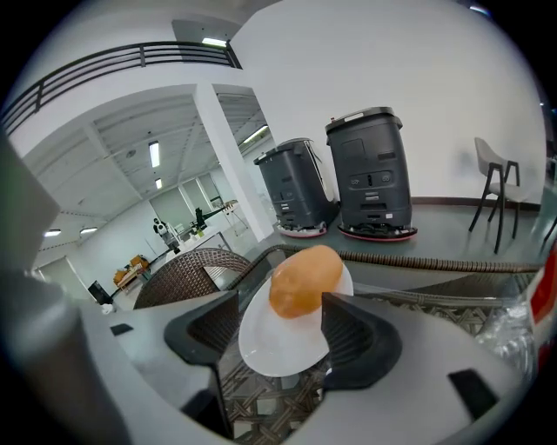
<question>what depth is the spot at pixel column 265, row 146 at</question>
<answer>445.9 centimeters</answer>
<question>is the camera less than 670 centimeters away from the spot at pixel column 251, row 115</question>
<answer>Yes</answer>
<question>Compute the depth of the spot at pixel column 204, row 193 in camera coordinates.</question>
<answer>481.7 centimeters</answer>
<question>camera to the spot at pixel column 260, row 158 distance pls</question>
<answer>120.7 centimeters</answer>
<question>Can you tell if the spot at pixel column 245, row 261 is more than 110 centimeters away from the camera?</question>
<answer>No</answer>
